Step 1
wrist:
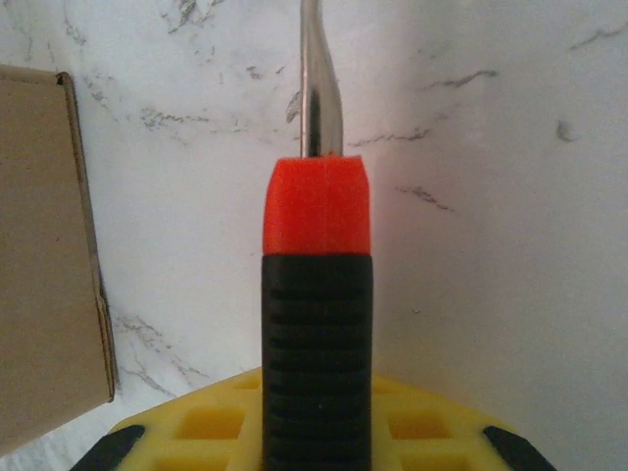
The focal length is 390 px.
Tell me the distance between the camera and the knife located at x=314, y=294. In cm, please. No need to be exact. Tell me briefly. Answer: About 5cm.
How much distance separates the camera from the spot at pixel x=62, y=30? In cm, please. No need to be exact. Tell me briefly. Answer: Close to 14cm.
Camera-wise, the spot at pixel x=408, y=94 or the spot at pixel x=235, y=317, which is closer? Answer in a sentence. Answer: The spot at pixel x=408, y=94 is nearer the lens.
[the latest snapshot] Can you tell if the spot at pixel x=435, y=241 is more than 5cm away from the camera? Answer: Yes
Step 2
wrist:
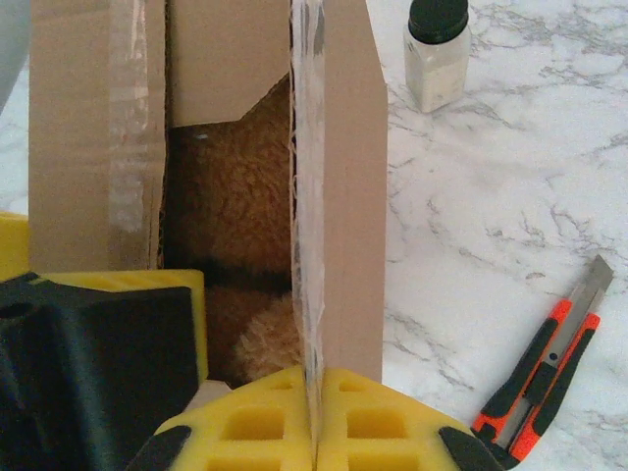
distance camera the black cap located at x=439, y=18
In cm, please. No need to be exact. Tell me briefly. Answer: Close to 28cm.
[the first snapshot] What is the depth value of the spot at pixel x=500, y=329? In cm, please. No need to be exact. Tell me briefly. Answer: 7cm from the camera.
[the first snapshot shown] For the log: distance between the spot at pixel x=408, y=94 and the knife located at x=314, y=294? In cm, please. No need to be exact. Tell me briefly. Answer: Looks like 4cm.
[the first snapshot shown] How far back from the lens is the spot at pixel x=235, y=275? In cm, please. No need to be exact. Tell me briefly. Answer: About 11cm.
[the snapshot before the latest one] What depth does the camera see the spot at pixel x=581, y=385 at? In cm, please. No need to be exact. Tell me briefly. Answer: About 6cm from the camera.
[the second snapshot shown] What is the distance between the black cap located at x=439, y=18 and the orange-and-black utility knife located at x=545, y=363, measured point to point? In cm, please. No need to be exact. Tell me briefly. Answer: About 27cm apart.
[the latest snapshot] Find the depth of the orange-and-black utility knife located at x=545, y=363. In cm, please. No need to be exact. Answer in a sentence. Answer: It's 29cm away.
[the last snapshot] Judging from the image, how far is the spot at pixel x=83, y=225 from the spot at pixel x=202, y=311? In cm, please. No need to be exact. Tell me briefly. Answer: Best guess: 7cm.
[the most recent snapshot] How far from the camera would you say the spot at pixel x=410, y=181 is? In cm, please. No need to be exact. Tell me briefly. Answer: Roughly 36cm.
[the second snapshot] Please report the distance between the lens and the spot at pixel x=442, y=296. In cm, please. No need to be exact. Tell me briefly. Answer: Roughly 33cm.
